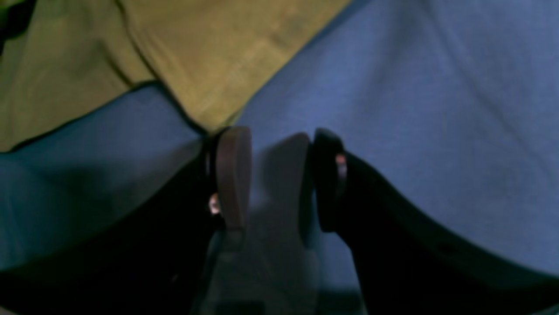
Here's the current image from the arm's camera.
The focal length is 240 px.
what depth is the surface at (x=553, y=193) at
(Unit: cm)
The depth is 10.0 centimeters.
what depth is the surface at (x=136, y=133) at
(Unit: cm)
The depth is 14.3 centimeters.
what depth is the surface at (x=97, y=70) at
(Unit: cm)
The depth is 14.8 centimeters.
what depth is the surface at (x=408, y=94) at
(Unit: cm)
The depth is 11.5 centimeters.
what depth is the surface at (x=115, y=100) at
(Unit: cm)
The depth is 14.8 centimeters.
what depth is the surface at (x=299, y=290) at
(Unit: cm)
The depth is 11.7 centimeters.
